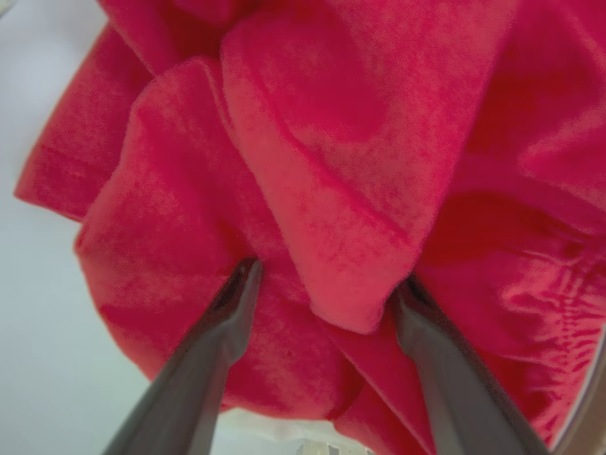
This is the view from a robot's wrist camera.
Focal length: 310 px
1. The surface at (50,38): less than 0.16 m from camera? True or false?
True.
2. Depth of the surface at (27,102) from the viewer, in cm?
11.2 cm.
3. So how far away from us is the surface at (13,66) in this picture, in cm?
10.9 cm.
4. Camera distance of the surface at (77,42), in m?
0.113 m.
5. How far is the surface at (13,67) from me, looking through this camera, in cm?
10.9 cm.
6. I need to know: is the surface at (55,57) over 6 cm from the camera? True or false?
True.
